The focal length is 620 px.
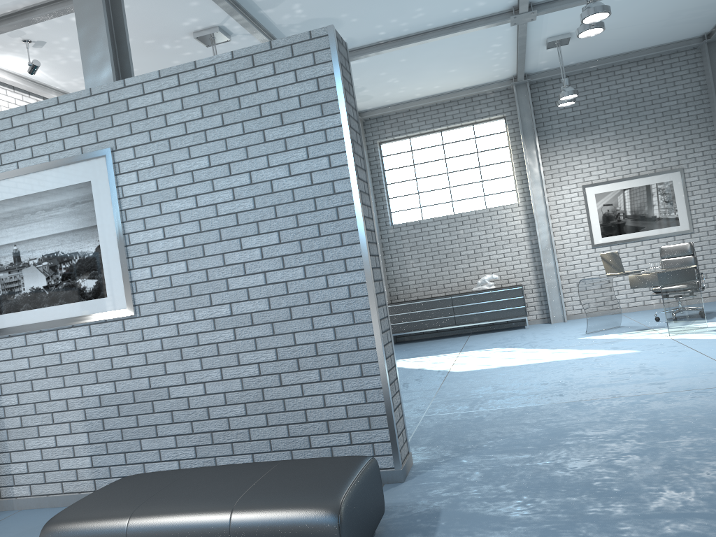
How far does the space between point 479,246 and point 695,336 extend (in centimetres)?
426

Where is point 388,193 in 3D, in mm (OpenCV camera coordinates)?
(535, -1321, 10899)

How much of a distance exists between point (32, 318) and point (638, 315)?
8174mm

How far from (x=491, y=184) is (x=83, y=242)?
791cm

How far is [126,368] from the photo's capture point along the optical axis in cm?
372

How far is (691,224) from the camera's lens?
9.57m

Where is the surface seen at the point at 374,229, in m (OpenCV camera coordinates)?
(0.10, -0.23, 3.61)

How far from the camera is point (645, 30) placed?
8707mm

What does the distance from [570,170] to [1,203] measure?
8.42 metres

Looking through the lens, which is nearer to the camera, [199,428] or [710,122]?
[199,428]

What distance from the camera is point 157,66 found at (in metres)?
7.35

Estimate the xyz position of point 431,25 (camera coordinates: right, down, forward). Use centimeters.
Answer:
(87, -289, 739)

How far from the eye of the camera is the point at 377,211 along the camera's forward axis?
35.4 feet

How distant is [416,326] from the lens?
10122mm

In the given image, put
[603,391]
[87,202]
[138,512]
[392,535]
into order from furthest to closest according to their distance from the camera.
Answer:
[603,391] > [87,202] > [392,535] > [138,512]

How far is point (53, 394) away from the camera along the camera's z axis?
12.6 feet

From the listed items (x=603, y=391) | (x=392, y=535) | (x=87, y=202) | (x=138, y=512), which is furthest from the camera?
(x=603, y=391)

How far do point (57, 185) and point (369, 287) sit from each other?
2.05m

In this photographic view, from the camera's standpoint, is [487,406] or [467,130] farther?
[467,130]

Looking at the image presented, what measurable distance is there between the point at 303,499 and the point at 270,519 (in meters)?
0.13

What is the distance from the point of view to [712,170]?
9510mm

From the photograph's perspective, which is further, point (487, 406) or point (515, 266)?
point (515, 266)

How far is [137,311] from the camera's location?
3691 mm
